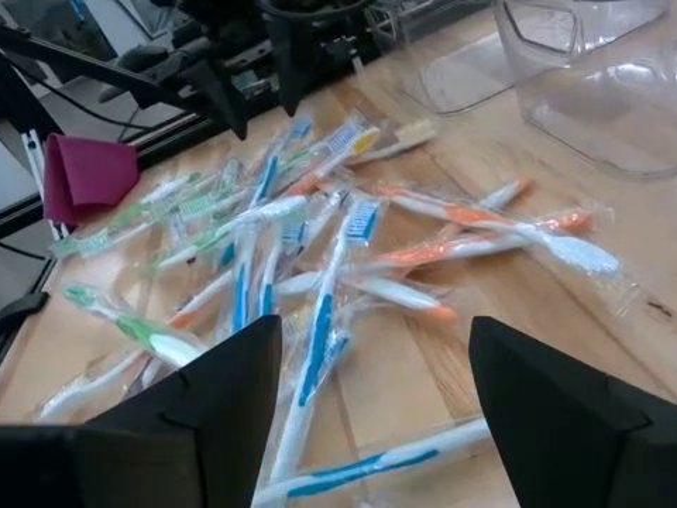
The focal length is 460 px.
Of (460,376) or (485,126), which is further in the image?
(485,126)

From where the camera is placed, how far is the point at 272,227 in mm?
290

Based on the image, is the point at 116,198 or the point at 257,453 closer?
the point at 257,453

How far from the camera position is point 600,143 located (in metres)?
0.30

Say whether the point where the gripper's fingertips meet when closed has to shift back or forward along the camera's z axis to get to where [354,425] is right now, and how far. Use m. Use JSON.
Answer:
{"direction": "forward", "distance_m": 0.099}

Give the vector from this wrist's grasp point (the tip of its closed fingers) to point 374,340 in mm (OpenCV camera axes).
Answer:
(10, 26, 132)

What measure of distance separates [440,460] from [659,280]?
0.13 metres

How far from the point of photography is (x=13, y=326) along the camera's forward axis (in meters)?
0.42

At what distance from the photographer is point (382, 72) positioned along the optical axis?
1.867 ft

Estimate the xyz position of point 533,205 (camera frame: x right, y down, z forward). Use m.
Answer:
(0.118, -0.029, 0.279)

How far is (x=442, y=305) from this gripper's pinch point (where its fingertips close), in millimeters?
134

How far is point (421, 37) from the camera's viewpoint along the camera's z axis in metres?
0.62

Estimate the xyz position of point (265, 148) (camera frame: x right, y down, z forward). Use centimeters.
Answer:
(-8.2, -11.8, 51.5)

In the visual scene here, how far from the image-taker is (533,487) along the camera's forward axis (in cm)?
7.9

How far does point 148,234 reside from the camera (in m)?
0.46

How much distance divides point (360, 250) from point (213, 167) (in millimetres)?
335

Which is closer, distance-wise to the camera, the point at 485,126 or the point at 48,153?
the point at 485,126

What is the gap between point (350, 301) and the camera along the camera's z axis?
24.7 centimetres

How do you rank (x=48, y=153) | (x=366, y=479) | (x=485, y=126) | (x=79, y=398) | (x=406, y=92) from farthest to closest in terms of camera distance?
(x=48, y=153) > (x=406, y=92) > (x=485, y=126) > (x=79, y=398) > (x=366, y=479)

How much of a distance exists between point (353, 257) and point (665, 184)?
0.576ft

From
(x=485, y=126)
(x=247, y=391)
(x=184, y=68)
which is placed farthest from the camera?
(x=184, y=68)

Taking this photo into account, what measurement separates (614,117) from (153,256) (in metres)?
0.39

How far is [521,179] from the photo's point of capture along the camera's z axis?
0.988 ft

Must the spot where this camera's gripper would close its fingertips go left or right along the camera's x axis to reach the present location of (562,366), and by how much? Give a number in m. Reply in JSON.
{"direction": "right", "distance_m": 0.029}

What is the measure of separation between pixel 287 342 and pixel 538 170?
19.8 centimetres

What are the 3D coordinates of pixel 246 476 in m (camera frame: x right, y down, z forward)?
(-0.016, 0.039, 0.080)

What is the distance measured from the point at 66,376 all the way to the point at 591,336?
335 millimetres
